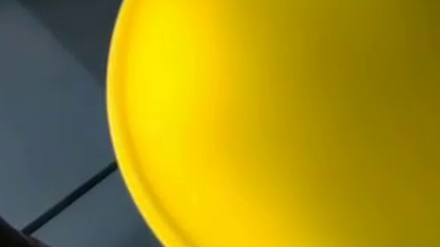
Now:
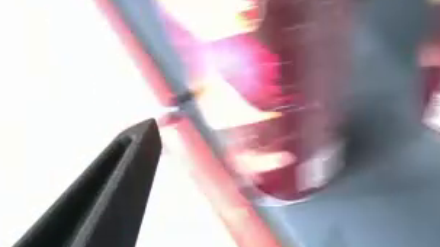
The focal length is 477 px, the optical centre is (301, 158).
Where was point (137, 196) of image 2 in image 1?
on the gripper
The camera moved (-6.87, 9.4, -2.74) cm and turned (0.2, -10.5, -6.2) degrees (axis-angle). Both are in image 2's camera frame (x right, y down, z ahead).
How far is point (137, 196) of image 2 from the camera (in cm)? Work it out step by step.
Match in image 1: it moves with the camera, so can't triangulate
Estimated depth ≈ 10.9 cm
